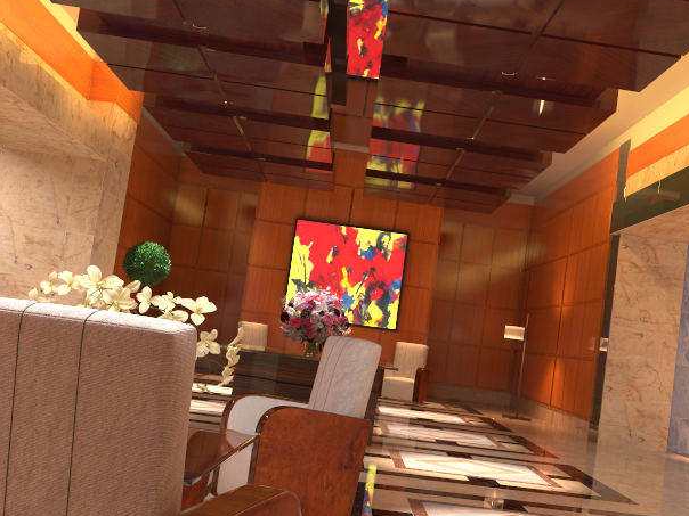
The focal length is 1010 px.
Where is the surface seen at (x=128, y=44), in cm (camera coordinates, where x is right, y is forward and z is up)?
(-192, 921, 191)

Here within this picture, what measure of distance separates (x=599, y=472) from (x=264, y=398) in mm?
4927

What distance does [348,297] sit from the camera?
57.5 ft

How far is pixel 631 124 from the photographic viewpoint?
13.0 meters

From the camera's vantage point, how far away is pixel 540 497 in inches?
283

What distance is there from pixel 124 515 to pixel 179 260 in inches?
708

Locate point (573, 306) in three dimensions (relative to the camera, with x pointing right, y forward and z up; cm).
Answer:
(344, 1500, -74)

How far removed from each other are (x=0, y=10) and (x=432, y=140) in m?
4.81

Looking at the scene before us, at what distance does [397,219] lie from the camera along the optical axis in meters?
17.7

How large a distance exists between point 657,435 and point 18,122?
849 cm

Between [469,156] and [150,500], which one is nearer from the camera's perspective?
[150,500]

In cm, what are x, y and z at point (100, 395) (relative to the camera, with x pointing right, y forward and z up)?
(-48, 207, -27)

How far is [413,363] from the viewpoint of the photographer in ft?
55.4

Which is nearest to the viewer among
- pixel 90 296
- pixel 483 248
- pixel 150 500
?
pixel 150 500

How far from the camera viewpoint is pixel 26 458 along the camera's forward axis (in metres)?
2.13

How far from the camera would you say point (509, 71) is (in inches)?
335

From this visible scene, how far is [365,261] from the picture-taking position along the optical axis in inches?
691

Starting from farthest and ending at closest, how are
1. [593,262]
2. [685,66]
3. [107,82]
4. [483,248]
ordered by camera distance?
[483,248] > [593,262] > [107,82] > [685,66]

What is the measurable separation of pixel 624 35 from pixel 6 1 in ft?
19.7

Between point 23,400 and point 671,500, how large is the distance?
22.4 feet

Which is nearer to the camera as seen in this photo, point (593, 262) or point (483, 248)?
point (593, 262)

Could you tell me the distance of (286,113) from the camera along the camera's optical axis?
1159 cm

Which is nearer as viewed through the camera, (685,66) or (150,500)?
(150,500)
